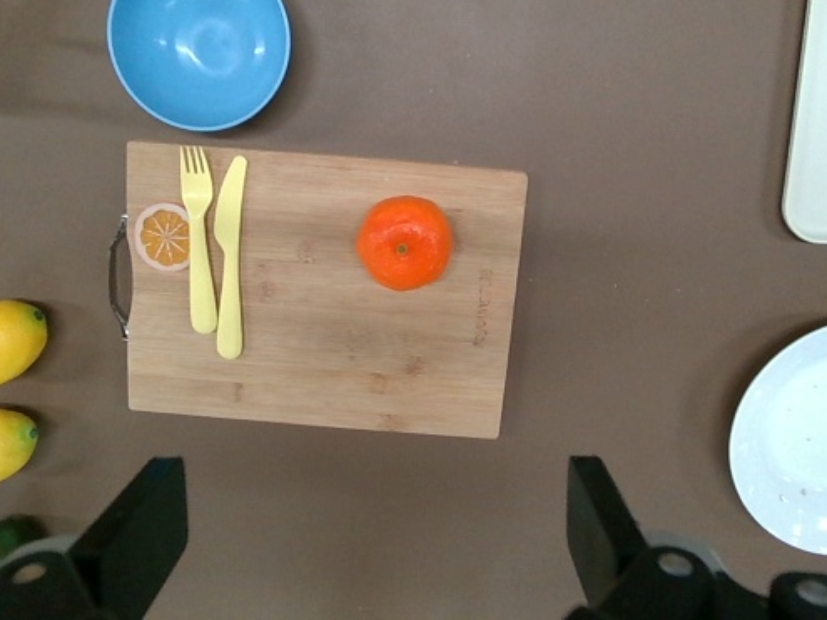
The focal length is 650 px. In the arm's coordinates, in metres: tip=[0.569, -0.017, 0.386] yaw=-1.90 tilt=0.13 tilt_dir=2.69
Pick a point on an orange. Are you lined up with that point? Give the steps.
Orange: at (405, 236)
Where the gripper would land: (412, 215)
Gap right in the picture ≈ -0.006 m
Gap up in the picture ≈ -0.015 m
Picture right, in the arm's axes = (cos(yaw), sin(yaw)) = (cos(-1.90), sin(-1.90)) = (-0.323, -0.946)
Picture up, in the arm's axes = (-sin(yaw), cos(yaw)) = (0.946, -0.323)
Move = gap right × picture right + gap up × picture up = -0.006 × (-0.323, -0.946) + (-0.015) × (0.946, -0.323) = (-0.012, 0.011) m
Target = tip + move = (0.569, -0.017) + (-0.012, 0.011) = (0.557, -0.006) m
Length of the move = √((-0.012)² + 0.011²) = 0.016 m
Lined up (within 0.02 m)? 0.016 < 0.02, so yes
